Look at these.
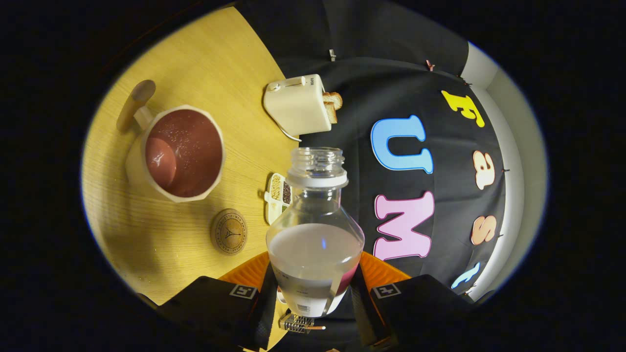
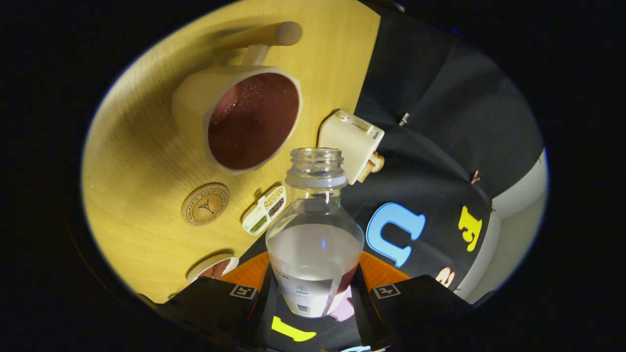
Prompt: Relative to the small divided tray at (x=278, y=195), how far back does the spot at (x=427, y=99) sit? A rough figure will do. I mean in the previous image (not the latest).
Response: 27 cm

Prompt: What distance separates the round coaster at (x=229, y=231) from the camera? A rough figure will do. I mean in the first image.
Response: 23 cm

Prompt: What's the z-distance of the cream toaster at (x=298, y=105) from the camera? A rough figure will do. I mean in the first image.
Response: 36 cm

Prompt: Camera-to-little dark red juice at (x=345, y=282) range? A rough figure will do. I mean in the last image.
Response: 9 cm

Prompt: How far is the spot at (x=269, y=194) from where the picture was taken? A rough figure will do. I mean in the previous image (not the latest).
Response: 35 cm

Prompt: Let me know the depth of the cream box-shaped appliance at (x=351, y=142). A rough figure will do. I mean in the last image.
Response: 39 cm

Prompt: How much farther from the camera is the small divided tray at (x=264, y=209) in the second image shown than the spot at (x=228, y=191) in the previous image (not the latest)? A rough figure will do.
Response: 11 cm

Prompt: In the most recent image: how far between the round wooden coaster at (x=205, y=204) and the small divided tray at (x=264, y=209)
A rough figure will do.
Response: 17 cm

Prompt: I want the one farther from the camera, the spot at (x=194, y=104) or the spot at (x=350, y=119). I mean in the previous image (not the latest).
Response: the spot at (x=350, y=119)

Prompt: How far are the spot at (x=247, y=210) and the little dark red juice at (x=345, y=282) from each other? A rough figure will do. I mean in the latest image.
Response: 29 cm

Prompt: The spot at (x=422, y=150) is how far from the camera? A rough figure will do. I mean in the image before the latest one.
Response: 63 cm

